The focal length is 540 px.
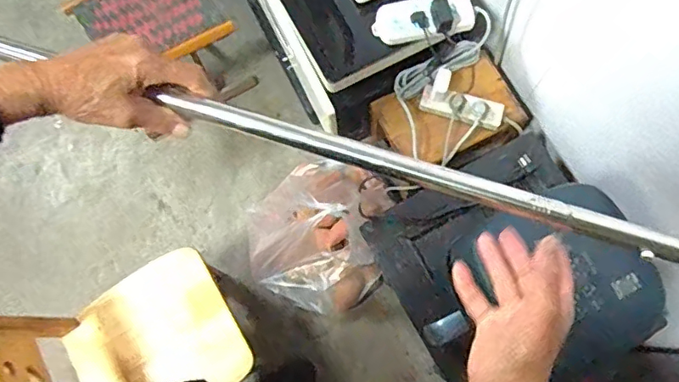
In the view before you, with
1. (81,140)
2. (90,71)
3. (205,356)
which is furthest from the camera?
(81,140)

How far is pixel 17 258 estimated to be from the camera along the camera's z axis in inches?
55.61

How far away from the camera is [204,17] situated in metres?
1.284

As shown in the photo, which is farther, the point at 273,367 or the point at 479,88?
the point at 273,367

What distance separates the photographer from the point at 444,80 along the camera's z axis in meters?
1.103

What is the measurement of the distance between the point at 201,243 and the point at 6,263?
1.607ft

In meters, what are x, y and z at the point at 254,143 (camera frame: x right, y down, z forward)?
(-0.232, -0.131, 1.479)

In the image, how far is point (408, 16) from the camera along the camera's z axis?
1004 mm

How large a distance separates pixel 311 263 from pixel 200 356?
32.2 centimetres

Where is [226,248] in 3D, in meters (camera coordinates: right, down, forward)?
(-0.290, 0.146, 1.415)

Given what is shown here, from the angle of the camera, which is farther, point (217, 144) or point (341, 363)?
point (217, 144)

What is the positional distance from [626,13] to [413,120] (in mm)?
449

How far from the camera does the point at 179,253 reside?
1113 millimetres

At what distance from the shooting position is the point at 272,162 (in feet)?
4.780

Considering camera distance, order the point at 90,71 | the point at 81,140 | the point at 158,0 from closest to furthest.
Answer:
1. the point at 90,71
2. the point at 158,0
3. the point at 81,140

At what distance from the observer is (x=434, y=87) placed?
110.3 cm

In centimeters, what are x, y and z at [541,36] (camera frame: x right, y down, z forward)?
(40.3, -30.9, 103.3)

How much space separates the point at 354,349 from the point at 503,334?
960mm

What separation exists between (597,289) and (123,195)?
3.790 feet

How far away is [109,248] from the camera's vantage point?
1397 mm

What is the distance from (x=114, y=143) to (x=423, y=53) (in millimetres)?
829

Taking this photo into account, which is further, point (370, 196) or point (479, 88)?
point (370, 196)

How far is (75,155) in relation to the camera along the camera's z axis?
56.88 inches
